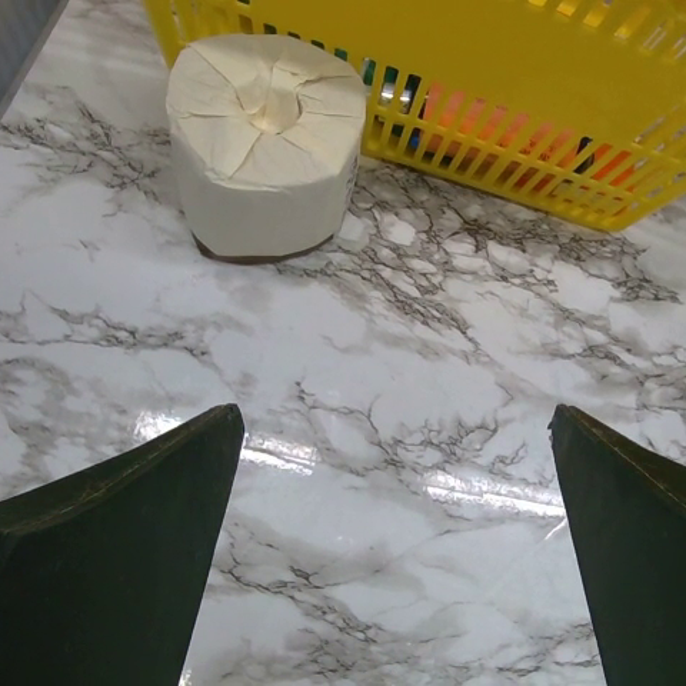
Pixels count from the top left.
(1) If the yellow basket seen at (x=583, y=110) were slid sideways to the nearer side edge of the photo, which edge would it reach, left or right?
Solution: Right
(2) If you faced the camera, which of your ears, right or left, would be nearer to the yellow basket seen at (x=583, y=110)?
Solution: Left
